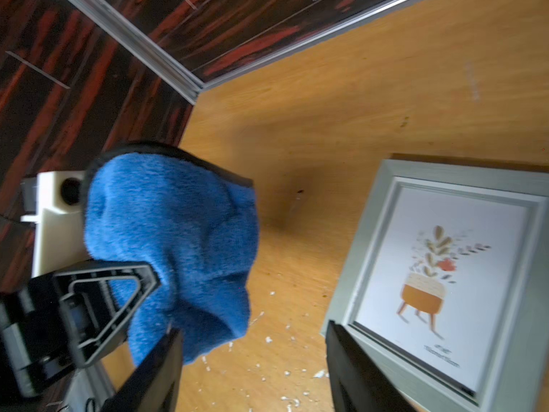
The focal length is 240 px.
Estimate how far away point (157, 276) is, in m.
0.145
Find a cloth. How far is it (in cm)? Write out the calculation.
Pixel: (171, 219)
Edge pixels: (91, 256), (258, 248)
Size in pixels = √((258 − 91)² + (256 − 248)²) = 167 px
True size ≈ 11.3 cm
Distance = focal length × true size / size in pixels = 240 × 11.3 / 167 = 16.2 cm
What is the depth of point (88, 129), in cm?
58.2
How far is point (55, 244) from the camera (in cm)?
17.4
